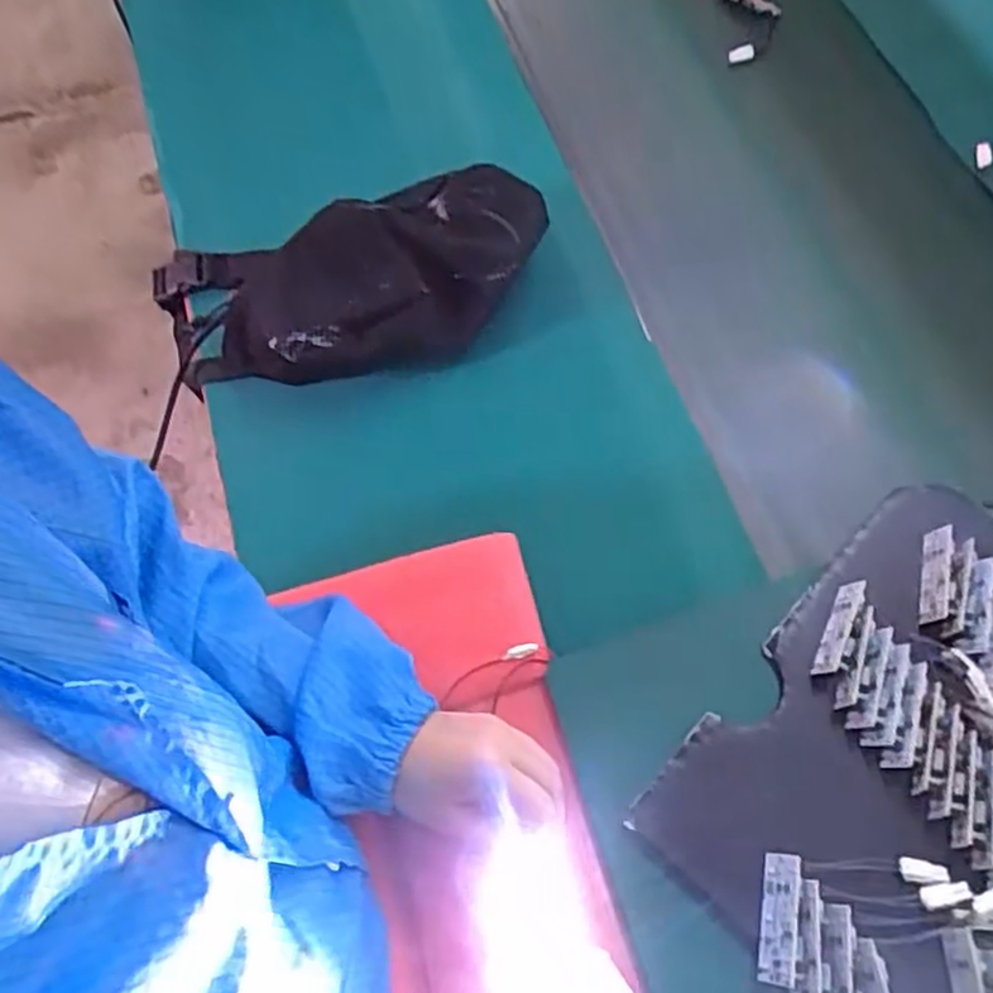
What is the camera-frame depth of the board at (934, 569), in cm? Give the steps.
Edges: (940, 527), (934, 624)
Real size parallel to the image plane: about 6.3 cm
Size in the image = sqrt((940 - 934)^2 + (624 - 527)^2) = 97 px
Focal length: about 850 px
Distance from the camera = focal length * real size / size in the image = 850 * 6.3 / 97 = 55.2 cm
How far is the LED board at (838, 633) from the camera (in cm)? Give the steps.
Edges: (856, 581), (823, 675)
Real size parallel to the image plane: about 6.3 cm
Size in the image = sqrt((856 - 823)^2 + (675 - 581)^2) = 100 px
Distance from the camera = focal length * real size / size in the image = 850 * 6.3 / 100 = 53.5 cm
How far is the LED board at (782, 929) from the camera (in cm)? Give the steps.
Edges: (784, 853), (775, 986)
Real size parallel to the image plane: about 7.3 cm
Size in the image = sqrt((784 - 775)^2 + (986 - 853)^2) = 133 px
Distance from the camera = focal length * real size / size in the image = 850 * 7.3 / 133 = 46.7 cm
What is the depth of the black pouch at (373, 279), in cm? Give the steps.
Edges: (158, 305), (546, 204)
Real size parallel to the image plane: about 32.6 cm
Size in the image = sqrt((546 - 158)^2 + (305 - 204)^2) = 401 px
Distance from the camera = focal length * real size / size in the image = 850 * 32.6 / 401 = 69.1 cm
